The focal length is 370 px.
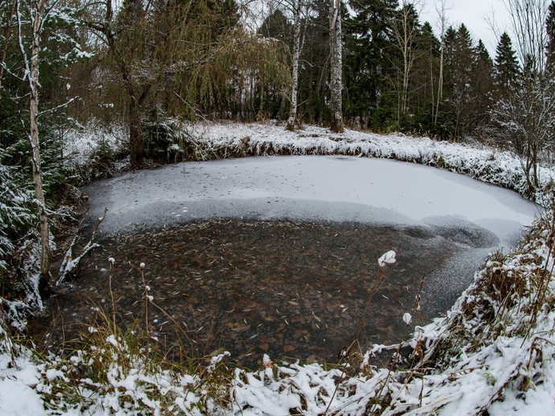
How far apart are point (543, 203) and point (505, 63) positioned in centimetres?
2401

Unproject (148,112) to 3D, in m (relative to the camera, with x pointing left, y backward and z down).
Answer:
(2.63, -7.53, -1.95)

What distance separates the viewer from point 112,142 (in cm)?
822

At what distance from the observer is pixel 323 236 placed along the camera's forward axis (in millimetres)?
4654

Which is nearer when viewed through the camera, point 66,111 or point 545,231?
point 545,231

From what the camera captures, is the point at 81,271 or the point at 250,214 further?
the point at 250,214

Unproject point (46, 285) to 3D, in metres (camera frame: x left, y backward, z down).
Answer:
(2.09, -3.35, 0.70)

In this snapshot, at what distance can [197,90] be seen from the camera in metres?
6.91

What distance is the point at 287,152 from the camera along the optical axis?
362 inches

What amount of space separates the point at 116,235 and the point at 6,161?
4.53 ft

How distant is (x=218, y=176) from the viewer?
7.05m

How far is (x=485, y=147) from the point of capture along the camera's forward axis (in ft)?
48.6

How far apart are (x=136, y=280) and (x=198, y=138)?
546cm

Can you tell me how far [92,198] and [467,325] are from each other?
578 centimetres

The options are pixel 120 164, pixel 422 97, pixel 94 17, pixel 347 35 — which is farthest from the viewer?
pixel 422 97

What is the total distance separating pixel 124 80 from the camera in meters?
6.65

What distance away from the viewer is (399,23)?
20531 mm

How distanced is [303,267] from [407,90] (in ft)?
73.0

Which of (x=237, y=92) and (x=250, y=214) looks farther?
(x=237, y=92)

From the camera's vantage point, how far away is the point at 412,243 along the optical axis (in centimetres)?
450

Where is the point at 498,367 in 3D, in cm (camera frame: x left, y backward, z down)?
(-79, -132, 57)

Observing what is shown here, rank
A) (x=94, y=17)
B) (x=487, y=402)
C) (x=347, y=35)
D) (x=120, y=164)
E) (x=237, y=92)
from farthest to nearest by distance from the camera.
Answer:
1. (x=347, y=35)
2. (x=237, y=92)
3. (x=120, y=164)
4. (x=94, y=17)
5. (x=487, y=402)

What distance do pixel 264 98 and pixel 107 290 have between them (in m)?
16.3
